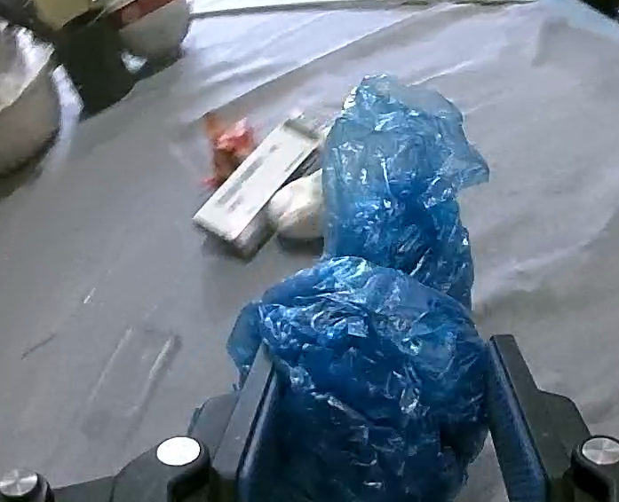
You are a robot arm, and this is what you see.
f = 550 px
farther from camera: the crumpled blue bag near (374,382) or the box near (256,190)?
The box
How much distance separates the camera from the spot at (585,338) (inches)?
Around 10.4 inches
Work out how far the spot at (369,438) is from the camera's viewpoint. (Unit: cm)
Around 9.9 centimeters
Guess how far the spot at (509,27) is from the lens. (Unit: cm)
Around 49.6 centimeters
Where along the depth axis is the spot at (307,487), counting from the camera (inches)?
Around 4.1 inches
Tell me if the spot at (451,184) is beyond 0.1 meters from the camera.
Yes
